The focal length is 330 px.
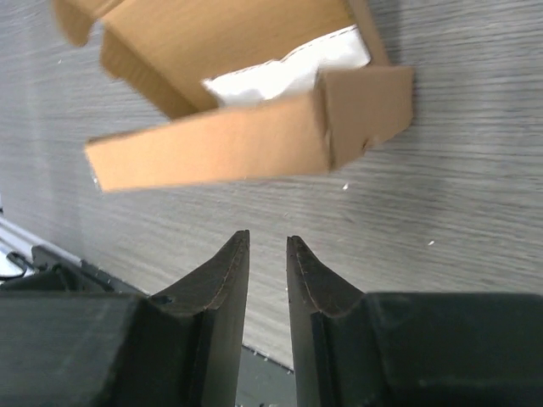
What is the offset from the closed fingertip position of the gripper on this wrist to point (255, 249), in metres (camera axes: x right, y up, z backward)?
(-0.008, -0.013, -0.072)

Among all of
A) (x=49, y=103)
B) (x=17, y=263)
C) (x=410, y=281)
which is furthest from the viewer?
(x=17, y=263)

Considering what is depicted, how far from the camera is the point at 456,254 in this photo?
0.149 m

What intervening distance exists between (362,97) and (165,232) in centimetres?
21.8

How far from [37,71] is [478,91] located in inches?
16.99

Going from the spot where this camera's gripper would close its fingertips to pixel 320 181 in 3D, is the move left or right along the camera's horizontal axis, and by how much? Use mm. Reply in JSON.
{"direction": "right", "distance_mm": 29}

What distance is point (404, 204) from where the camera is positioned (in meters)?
0.159

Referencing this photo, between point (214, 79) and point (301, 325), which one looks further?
point (214, 79)

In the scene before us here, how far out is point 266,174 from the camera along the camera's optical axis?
0.106m

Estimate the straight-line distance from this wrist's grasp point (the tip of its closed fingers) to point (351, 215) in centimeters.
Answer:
5.3

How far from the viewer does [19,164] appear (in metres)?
0.455

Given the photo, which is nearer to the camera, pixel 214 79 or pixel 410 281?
pixel 410 281

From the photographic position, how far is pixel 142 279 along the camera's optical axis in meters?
0.315

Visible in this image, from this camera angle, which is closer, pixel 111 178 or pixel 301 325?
pixel 301 325

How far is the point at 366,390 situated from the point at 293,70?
157 mm

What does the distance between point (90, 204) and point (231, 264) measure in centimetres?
30.4

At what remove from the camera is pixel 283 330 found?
0.718ft

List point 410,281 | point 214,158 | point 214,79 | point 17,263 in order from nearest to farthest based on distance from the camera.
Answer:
point 214,158 → point 410,281 → point 214,79 → point 17,263

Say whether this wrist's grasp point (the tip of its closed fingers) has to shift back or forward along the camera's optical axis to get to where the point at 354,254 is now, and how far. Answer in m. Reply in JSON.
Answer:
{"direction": "forward", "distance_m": 0.030}

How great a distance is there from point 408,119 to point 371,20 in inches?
1.91

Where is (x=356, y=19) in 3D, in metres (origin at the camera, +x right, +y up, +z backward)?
(0.037, 0.080, -0.143)

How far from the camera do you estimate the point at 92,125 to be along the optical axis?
1.044 ft

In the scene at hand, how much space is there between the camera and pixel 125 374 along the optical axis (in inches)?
1.35

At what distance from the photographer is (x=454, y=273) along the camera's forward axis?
0.151 m

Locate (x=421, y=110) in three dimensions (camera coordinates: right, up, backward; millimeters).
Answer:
(66, 41, -147)

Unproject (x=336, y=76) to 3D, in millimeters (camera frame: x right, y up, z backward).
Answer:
(17, 34, -90)

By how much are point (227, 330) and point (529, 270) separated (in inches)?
4.96
